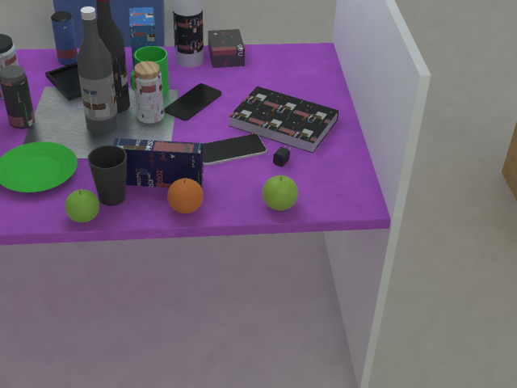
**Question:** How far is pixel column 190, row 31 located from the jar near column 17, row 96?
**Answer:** 0.48 m

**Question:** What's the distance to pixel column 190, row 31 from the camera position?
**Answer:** 1.97 m

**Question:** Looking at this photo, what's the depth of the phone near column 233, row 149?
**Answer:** 1.76 m

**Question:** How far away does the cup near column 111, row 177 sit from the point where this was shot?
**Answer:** 1.56 m

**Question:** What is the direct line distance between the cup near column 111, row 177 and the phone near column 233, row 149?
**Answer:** 0.32 m

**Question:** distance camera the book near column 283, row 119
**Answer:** 1.82 m

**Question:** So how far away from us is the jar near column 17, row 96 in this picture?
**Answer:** 1.75 m

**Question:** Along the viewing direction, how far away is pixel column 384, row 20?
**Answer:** 1.60 m

